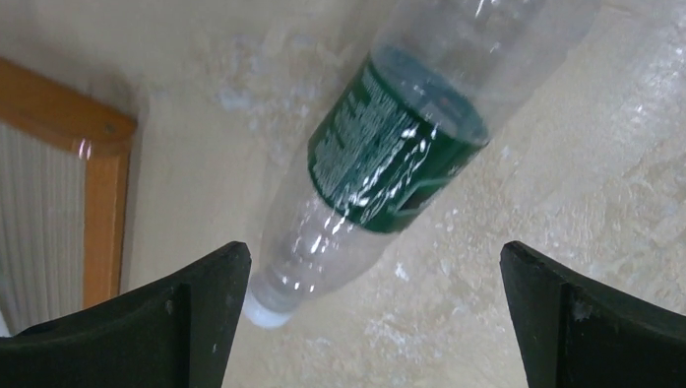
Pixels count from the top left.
Input: Which is the more distant of the rack @ column 101, row 151 and the green-labelled bottle @ column 397, row 151?
Output: the rack
Input: For my depth test, please say which of the bench @ column 643, row 259 and the surface at column 366, row 384 is the farther object.
Output: the surface at column 366, row 384
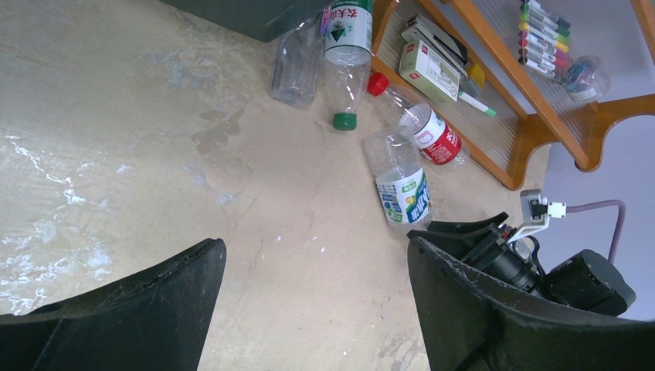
Input: Which is the more distant of the bottles @ column 402, row 186 and the bin @ column 259, row 14?
Output: the bottles
Input: For my depth test, please say which of the surface at column 266, row 247 and the surface at column 544, row 166 is the farther object.
Output: the surface at column 544, row 166
